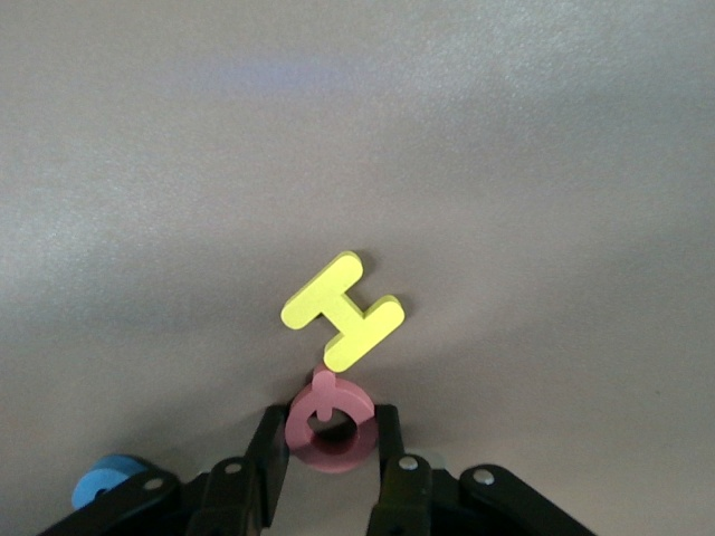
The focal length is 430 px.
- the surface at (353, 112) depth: 5.3 inches
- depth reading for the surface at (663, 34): 5.1 inches
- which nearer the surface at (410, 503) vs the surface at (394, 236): the surface at (410, 503)
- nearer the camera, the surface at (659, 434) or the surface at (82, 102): the surface at (82, 102)
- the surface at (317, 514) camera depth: 6.4 inches
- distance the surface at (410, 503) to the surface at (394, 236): 3.1 inches
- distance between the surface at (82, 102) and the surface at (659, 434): 9.0 inches
